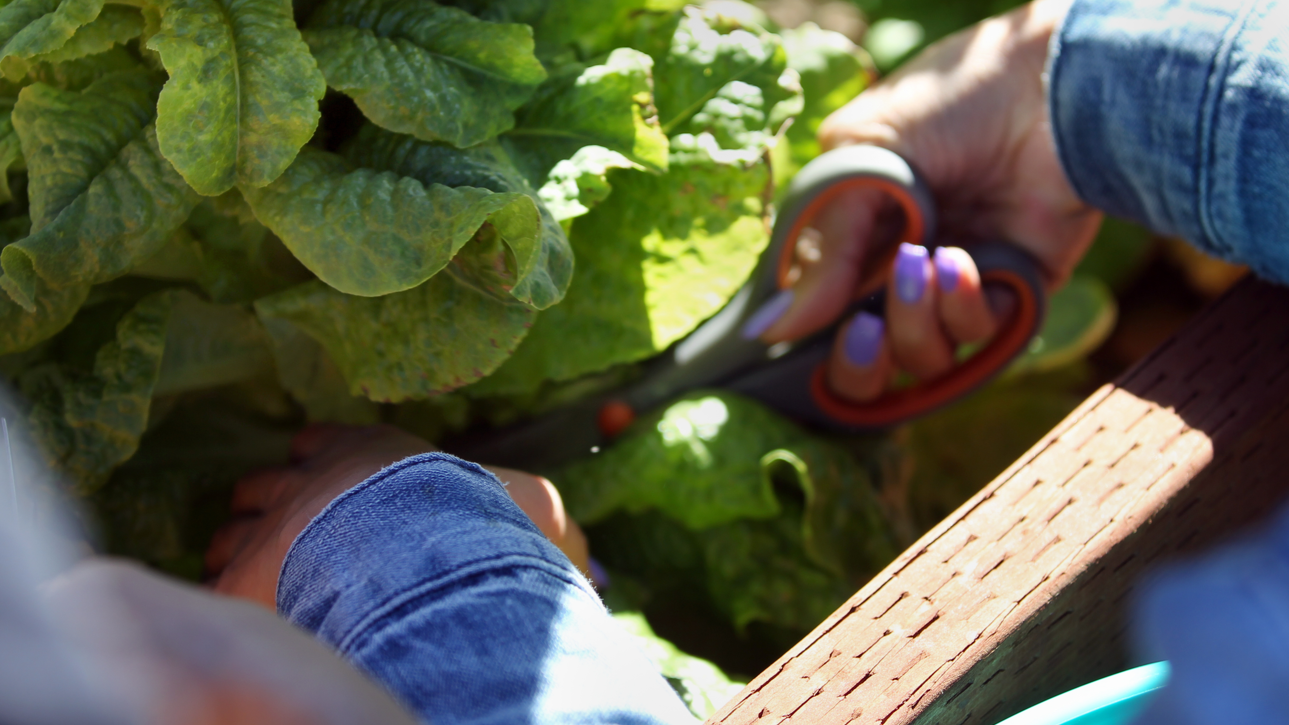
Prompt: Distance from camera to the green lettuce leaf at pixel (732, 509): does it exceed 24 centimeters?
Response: Yep.

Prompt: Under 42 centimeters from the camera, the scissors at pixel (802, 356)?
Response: Nope.

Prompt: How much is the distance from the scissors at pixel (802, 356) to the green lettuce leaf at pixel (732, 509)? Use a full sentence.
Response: The segment joining the scissors at pixel (802, 356) and the green lettuce leaf at pixel (732, 509) has a length of 5.7 centimeters.

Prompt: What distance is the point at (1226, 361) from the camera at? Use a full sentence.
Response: The point at (1226, 361) appears at a camera distance of 55.7 centimeters.

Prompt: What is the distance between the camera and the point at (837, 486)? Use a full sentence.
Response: The estimated depth of the point at (837, 486) from the camera is 60.0 centimeters.

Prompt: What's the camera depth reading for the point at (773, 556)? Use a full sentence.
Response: From the lens, the point at (773, 556) is about 59.6 centimeters away.

